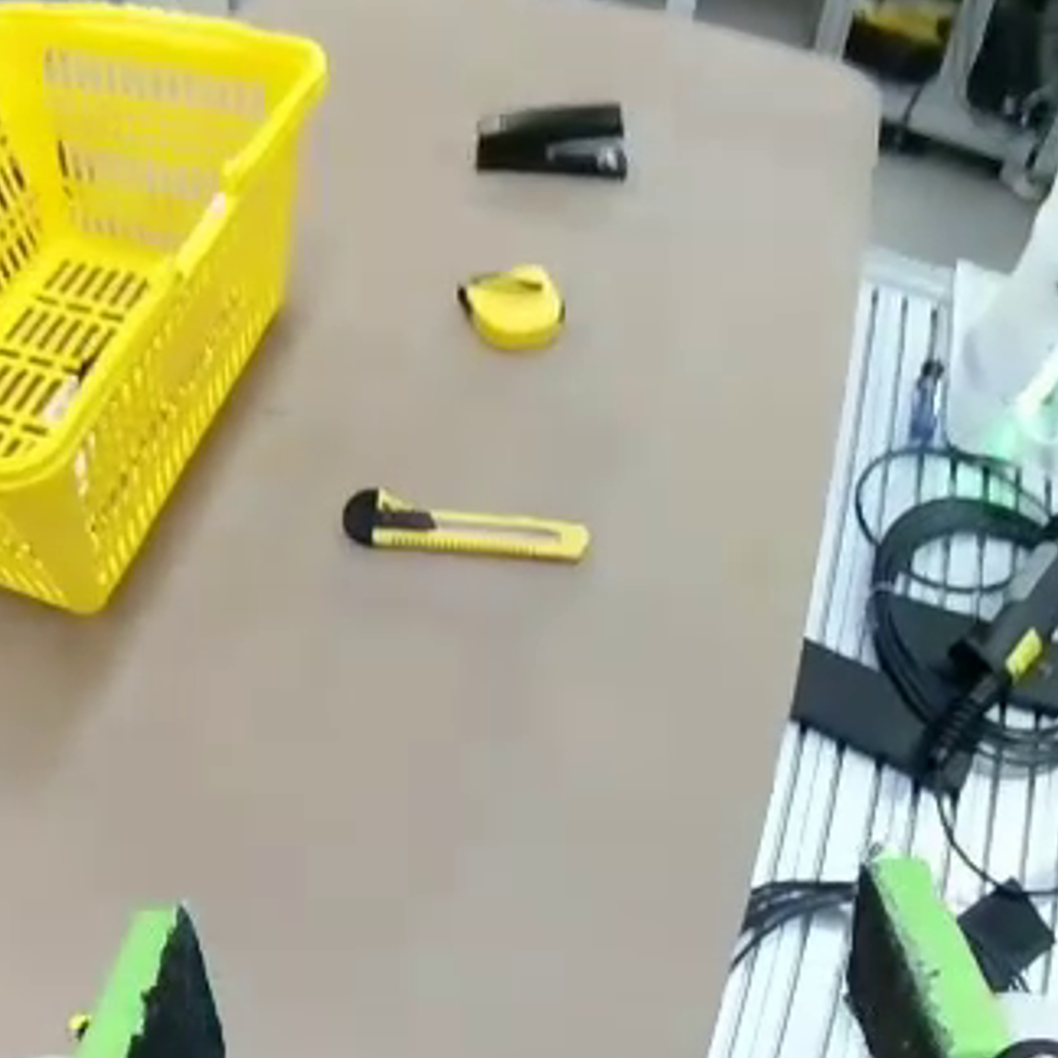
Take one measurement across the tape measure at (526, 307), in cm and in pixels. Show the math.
True size ≈ 6.3 cm
Endpoints: (472, 322), (561, 298)
Apparent size = √((561 - 472)² + (322 - 298)²) = 92 px
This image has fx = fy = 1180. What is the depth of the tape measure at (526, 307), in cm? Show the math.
Distance = focal length × true size / apparent size = 1180 × 6.3 / 92 = 80.8 cm
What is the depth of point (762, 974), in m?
0.696
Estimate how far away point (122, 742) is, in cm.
62.1
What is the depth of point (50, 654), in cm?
64.9
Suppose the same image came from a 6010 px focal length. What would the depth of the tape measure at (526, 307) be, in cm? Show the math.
Distance = focal length × true size / apparent size = 6010 × 6.3 / 92 = 411.6 cm
